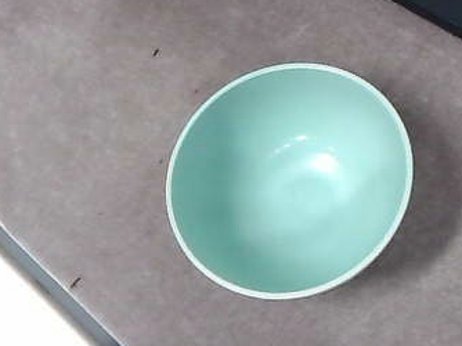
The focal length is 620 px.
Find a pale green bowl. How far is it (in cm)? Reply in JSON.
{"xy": [291, 176], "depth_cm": 35.2}
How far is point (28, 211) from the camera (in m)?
0.409
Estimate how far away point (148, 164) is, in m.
0.390
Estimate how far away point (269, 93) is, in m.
0.328
